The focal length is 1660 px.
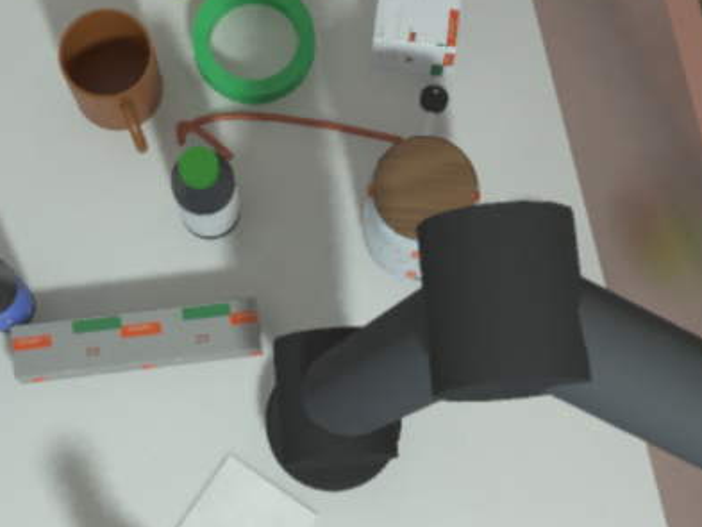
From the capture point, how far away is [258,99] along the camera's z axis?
1.395 meters

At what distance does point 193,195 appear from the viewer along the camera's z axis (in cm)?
127.0

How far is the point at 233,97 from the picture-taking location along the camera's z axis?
1.399 m

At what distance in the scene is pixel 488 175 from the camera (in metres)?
1.400

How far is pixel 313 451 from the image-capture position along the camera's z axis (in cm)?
114.5

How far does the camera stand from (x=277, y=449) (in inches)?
51.74

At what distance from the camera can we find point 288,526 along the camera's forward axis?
133.3 centimetres

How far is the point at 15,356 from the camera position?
132.2cm
